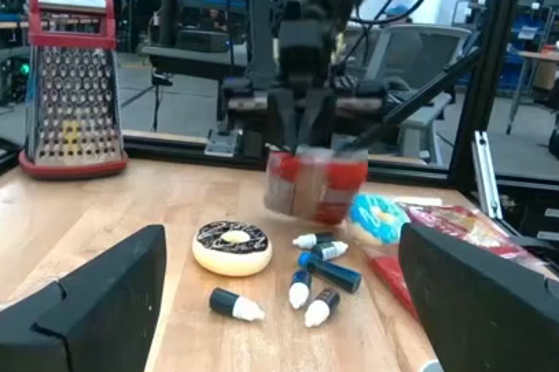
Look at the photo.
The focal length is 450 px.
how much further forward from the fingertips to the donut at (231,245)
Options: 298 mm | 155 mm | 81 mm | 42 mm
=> 298 mm
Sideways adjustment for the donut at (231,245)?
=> 20 mm to the left
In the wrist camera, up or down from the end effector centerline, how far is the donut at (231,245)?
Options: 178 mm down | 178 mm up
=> 178 mm down
